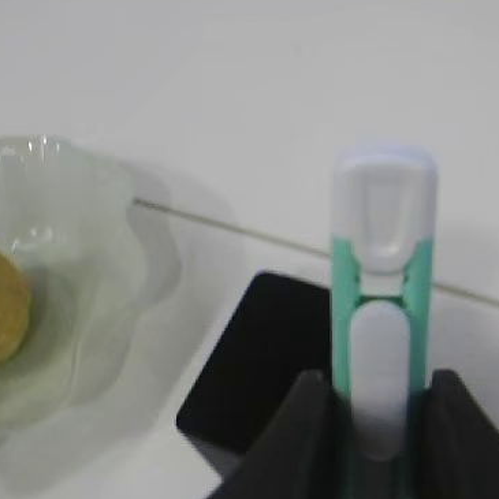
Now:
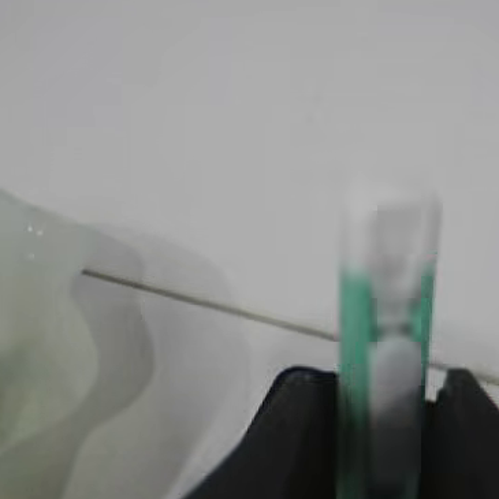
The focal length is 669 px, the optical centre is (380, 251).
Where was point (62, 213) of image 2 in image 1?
[107, 154]
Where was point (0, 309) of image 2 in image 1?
[72, 229]
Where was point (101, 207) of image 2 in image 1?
[136, 149]
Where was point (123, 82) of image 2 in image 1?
[145, 37]
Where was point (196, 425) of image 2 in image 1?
[214, 310]
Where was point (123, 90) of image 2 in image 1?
[145, 45]
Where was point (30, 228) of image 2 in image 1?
[90, 172]
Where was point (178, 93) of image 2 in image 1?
[190, 48]
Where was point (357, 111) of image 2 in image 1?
[334, 67]
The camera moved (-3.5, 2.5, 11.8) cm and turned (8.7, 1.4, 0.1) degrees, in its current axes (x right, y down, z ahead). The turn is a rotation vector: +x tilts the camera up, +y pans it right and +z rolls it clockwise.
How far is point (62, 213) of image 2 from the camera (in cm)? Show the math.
Same point in image 1: (107, 154)
Lens distortion: small
With the camera's turn undone = (107, 154) rotated by (-8.7, -1.4, -0.1) degrees = (91, 256)
Parallax in y = 256 − 213 = 43 px
Pixels from centre = 256 − 251 = 5 px
Depth = (focal length × move down − pixels from centre × move ahead) ÷ parallax = (669 × 2.5 − 5 × 11.8) ÷ 43 = (1672.5 − 59) ÷ 43 = 1613.5 ÷ 43 = 37.5 cm
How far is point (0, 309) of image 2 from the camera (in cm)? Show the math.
Same point in image 1: (72, 229)
Lens distortion: small
With the camera's turn undone = (72, 229) rotated by (-8.7, -1.4, -0.1) degrees = (50, 332)
Parallax in x = 50 − 0 = 50 px
Pixels from centre = 50 − 380 = -330 px
Depth = (focal length × move right − pixels from centre × move ahead) ÷ parallax = (669 × (-3.5) − (-330) × 11.8) ÷ 50 = (-2341.5 − (-3894)) ÷ 50 = 1552.5 ÷ 50 = 31.1 cm
